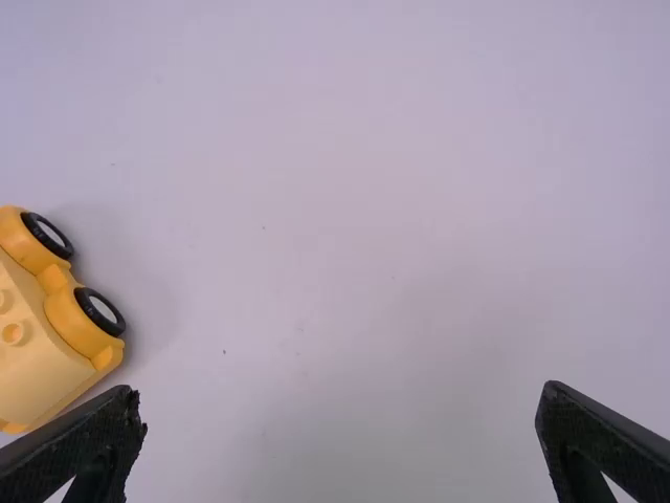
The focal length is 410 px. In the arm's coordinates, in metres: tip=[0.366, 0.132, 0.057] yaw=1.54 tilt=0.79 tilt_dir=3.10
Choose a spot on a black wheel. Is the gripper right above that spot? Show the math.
Black wheel: pixel (40, 227)
Where the gripper would land: (338, 403)
Offset right in the picture ≈ -0.132 m
Offset up in the picture ≈ 0.074 m
Picture right, in the arm's axes = (cos(yaw), sin(yaw)) = (cos(1.54), sin(1.54)) = (0.031, 1.000)
Picture up, in the arm's axes = (-sin(yaw), cos(yaw)) = (-1.000, 0.031)
Move = offset right × picture right + offset up × picture up = -0.132 × (0.031, 1.000) + 0.074 × (-1.000, 0.031) = (-0.078, -0.130) m
New position = tip + move = (0.366, 0.132) + (-0.078, -0.130) = (0.288, 0.002) m
Distance to move = √((-0.078)² + (-0.130)²) = 0.152 m
Lined up (within 0.02 m)? 0.152 ≥ 0.02, so no
